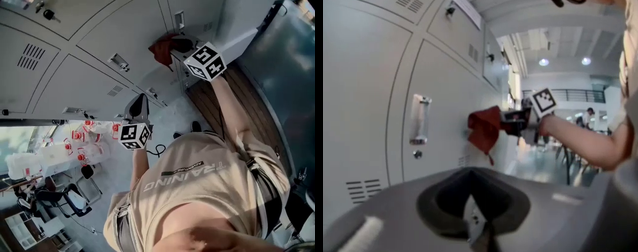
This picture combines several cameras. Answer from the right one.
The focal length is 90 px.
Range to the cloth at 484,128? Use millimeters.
256 mm

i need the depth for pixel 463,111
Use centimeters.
30.5 cm

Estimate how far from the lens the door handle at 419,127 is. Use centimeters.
17.8 cm

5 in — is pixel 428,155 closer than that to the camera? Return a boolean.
False

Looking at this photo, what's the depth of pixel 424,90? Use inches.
7.1 in

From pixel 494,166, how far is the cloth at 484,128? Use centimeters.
47.0 cm

